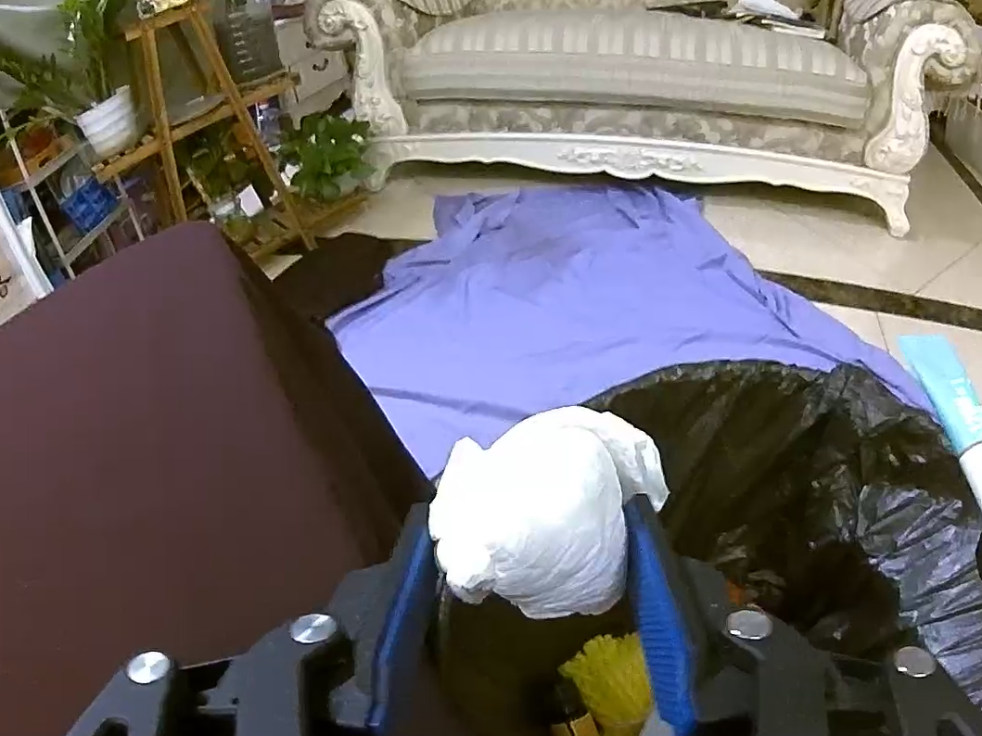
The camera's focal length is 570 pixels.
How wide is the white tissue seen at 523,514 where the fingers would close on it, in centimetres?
For the white tissue seen at 523,514, the width is 3.8 cm.
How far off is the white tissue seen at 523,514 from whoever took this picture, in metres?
The estimated depth of the white tissue seen at 523,514 from the camera is 0.102 m.
